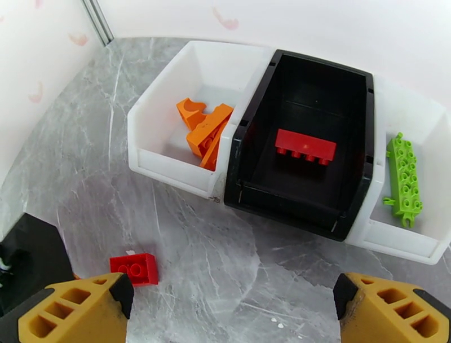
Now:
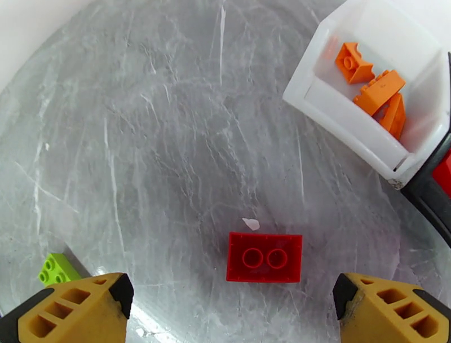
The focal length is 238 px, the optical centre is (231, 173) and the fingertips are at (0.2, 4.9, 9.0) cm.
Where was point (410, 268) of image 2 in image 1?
[279, 265]
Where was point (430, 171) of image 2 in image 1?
[236, 177]
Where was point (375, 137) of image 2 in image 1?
[186, 173]
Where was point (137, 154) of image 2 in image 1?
[73, 226]
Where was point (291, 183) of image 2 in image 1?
[150, 222]
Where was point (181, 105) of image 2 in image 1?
[90, 191]
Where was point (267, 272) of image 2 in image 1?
[132, 279]
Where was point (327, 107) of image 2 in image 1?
[151, 166]
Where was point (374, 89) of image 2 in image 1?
[195, 132]
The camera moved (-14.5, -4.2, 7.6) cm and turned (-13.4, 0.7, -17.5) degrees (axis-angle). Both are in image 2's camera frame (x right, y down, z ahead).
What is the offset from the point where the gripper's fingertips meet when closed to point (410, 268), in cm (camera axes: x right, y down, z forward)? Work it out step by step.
Same point in image 1: (279, 265)
Lens distortion: too large to triangulate
Depth ≈ 15.5 cm
Right of the camera ≈ 16.9 cm
Down from the camera ≈ 8.9 cm
From the fingertips = (right, down, depth) − fingertips = (16.9, 8.9, 15.5) − (0.2, 4.9, 9.0) = (16.7, 4.0, 6.5) cm
Between the fingers? no
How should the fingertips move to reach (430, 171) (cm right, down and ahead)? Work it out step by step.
Same point in image 1: (236, 177)
Lens distortion: too large to triangulate
Depth ≈ 12.7 cm
Right of the camera ≈ 15.0 cm
Down from the camera ≈ -0.1 cm
From the fingertips = (right, down, depth) − fingertips = (15.0, -0.1, 12.7) − (0.2, 4.9, 9.0) = (14.8, -5.0, 3.7) cm
Between the fingers? no
